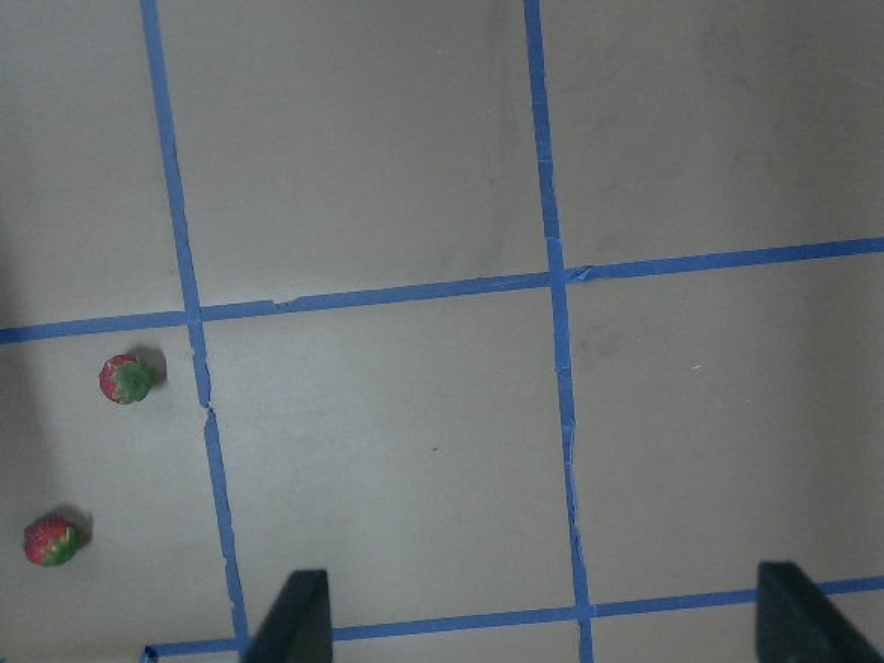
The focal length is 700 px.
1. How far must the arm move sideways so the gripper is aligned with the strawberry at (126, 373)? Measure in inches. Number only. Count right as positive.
-9.7
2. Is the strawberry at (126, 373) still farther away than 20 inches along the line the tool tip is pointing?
No
